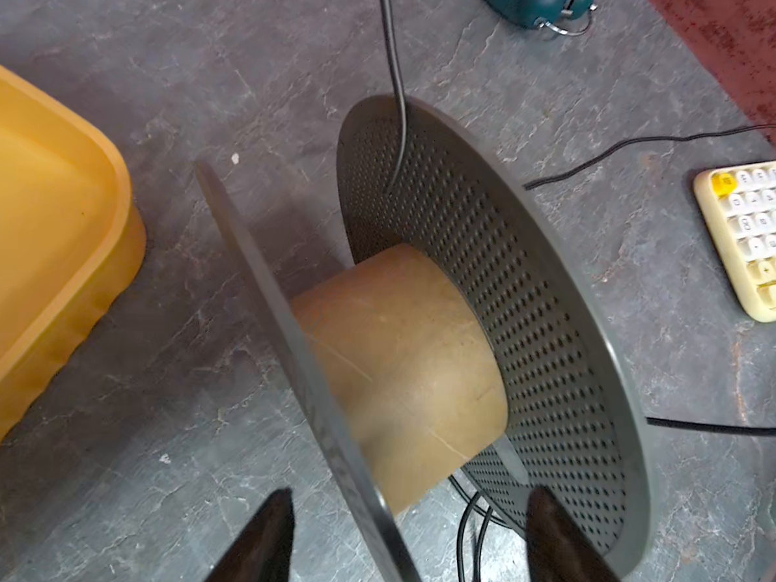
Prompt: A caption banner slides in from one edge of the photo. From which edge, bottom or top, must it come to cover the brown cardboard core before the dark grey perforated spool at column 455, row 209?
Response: Bottom.

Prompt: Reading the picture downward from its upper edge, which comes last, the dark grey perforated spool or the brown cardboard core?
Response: The brown cardboard core.

